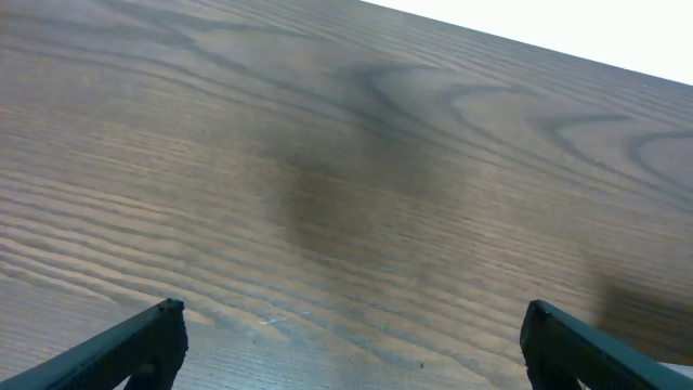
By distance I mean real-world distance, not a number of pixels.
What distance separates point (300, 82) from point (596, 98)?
0.32 m

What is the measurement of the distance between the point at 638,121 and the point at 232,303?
0.45 meters

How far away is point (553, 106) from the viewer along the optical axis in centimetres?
36.9

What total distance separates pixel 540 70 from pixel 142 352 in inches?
17.02

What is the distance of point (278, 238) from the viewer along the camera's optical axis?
29.5 centimetres

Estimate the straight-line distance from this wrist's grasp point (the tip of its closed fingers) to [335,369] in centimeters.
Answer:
20.0

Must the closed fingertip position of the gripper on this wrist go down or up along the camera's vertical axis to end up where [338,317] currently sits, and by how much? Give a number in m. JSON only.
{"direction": "down", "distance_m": 0.064}

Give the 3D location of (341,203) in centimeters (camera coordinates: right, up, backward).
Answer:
(-0.8, -0.7, -31.1)

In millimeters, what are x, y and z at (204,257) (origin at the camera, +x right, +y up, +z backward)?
(-118, -50, -284)

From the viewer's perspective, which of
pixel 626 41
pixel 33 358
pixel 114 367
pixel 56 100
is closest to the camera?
pixel 114 367

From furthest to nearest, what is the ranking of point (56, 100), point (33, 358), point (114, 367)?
point (56, 100)
point (33, 358)
point (114, 367)

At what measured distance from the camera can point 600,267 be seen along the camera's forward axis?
1.042ft

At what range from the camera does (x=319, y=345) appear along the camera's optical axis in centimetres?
27.3

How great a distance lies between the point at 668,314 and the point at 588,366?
13.41 inches

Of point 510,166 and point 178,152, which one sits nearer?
point 178,152

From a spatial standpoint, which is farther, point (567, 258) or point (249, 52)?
point (249, 52)

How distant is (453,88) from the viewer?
36.2cm

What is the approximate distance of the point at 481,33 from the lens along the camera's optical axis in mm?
390

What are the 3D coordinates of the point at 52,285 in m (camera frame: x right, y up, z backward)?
(-0.227, -0.068, -0.265)

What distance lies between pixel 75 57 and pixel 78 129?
7.7 cm

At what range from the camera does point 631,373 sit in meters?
0.06

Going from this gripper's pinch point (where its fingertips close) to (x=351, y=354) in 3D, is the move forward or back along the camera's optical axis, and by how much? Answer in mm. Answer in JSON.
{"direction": "forward", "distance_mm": 177}

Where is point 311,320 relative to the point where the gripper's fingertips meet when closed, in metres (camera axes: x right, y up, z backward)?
(-0.030, -0.065, -0.182)

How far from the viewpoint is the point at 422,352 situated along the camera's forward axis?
0.915 feet

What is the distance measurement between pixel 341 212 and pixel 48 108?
0.910ft

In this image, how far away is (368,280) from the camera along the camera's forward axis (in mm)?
292

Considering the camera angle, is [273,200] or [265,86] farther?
[265,86]
